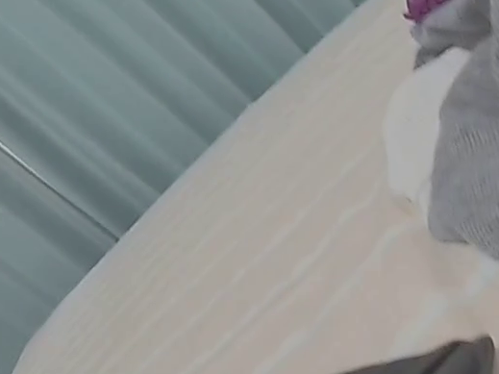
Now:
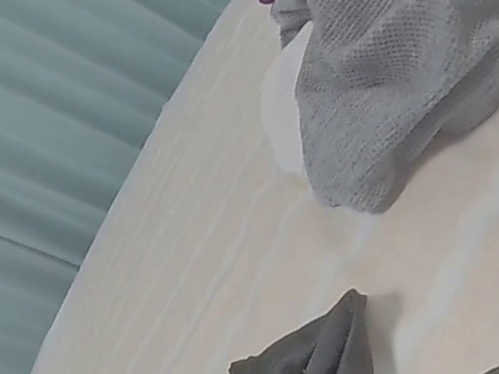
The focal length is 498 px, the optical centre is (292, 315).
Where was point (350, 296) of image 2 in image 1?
[479, 343]
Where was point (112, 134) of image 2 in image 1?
[183, 119]
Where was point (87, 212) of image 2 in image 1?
[139, 188]
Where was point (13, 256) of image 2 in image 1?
[56, 210]
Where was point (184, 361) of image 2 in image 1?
[222, 362]
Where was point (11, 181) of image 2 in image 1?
[76, 136]
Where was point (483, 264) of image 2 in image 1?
out of view
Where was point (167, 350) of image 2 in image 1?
[205, 346]
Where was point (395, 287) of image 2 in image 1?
out of view
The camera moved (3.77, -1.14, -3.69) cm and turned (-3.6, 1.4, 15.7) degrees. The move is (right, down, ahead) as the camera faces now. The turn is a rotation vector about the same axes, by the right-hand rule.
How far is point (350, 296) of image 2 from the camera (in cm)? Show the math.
Match in image 1: (479, 343)
Lens distortion: too large to triangulate
Depth by eye ≈ 22.0 cm
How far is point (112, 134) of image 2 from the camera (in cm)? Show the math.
Match in image 1: (183, 119)
Lens distortion: too large to triangulate
Depth by eye ≈ 132.9 cm
